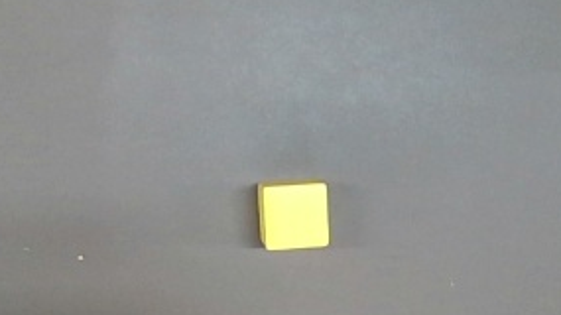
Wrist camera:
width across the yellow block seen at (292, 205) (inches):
2.0
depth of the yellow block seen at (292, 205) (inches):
23.1
